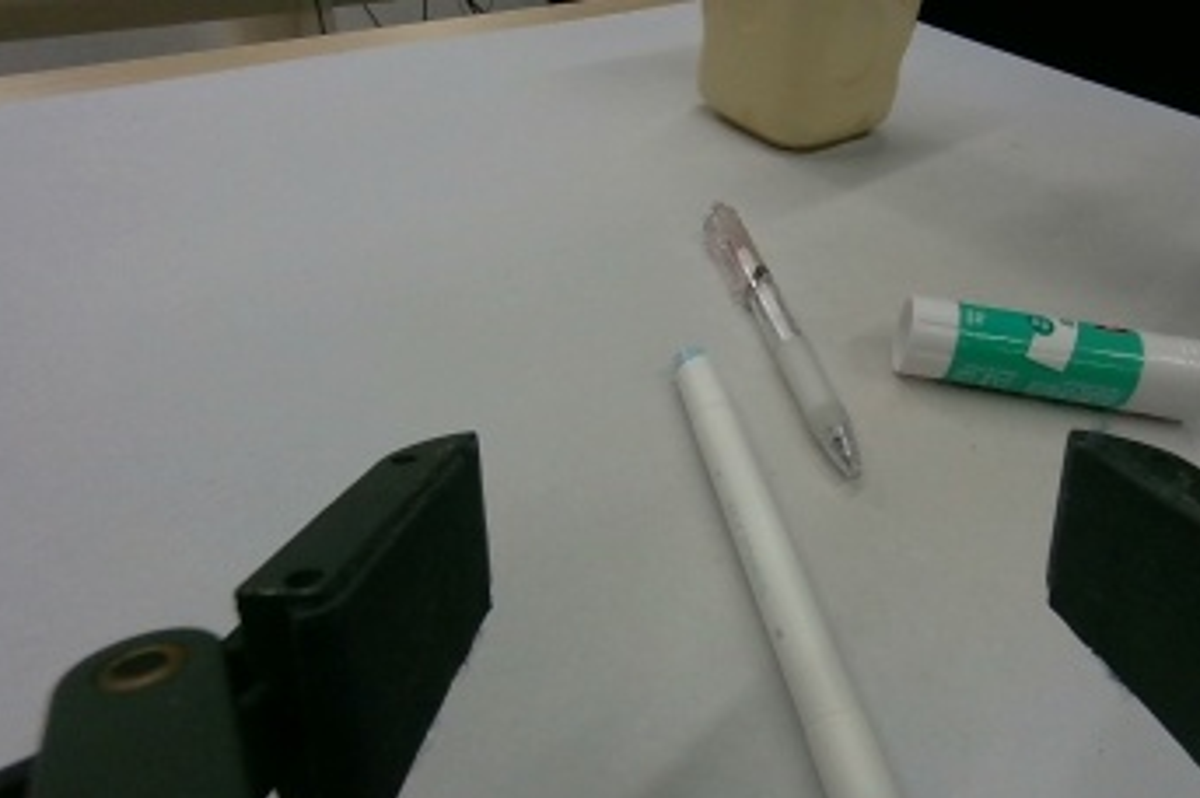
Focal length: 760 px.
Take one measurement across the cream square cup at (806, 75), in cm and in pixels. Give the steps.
True span: about 9.7 cm
Endpoints: (701, 75), (897, 75)
Apparent span = 897 - 701 = 196 px
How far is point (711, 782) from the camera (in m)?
0.143
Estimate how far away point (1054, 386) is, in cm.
23.0
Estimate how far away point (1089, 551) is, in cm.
8.7
